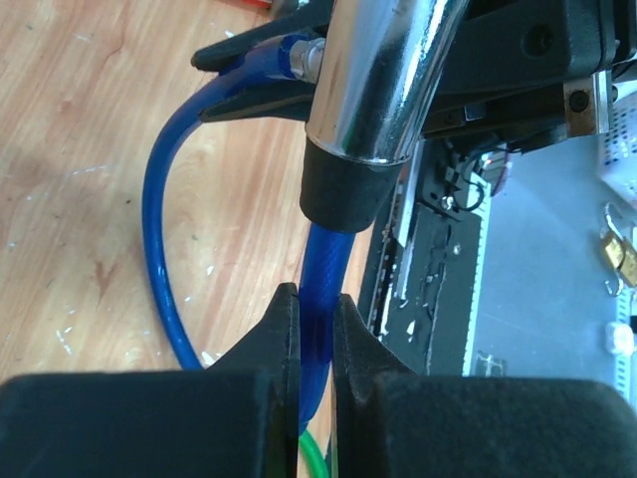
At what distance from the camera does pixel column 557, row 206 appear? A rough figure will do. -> ~24 in
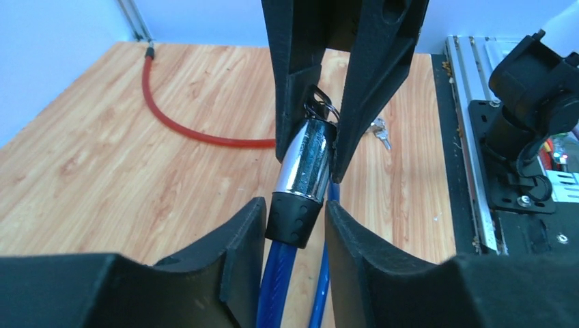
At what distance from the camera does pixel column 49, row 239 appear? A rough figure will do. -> ~15 in
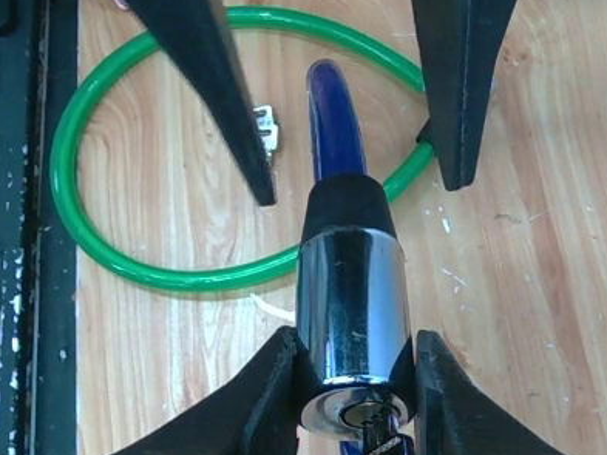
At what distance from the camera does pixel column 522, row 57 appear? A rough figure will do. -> ~16 in
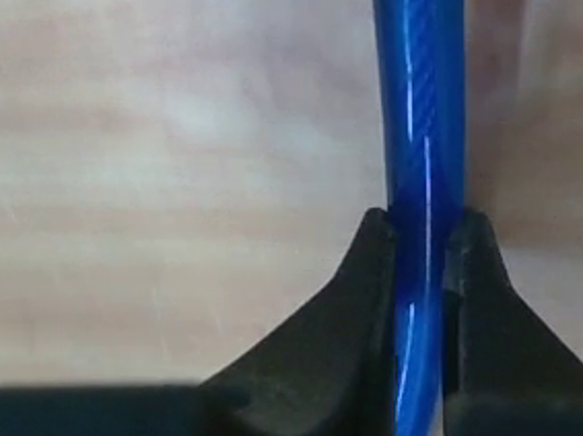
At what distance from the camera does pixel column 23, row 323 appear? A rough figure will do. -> ~9 in
